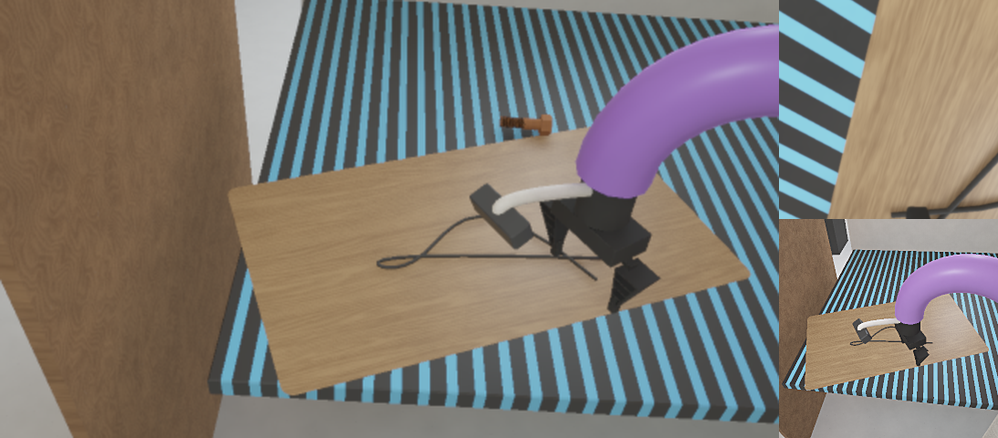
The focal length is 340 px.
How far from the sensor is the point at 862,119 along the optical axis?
27.4 centimetres

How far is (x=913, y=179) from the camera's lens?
1.007 ft

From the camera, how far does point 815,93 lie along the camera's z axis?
0.259 metres

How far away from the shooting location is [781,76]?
24.9 centimetres

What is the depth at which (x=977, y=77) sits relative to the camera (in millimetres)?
267

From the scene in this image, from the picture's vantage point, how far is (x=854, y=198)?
311 mm

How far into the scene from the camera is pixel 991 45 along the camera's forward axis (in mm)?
256
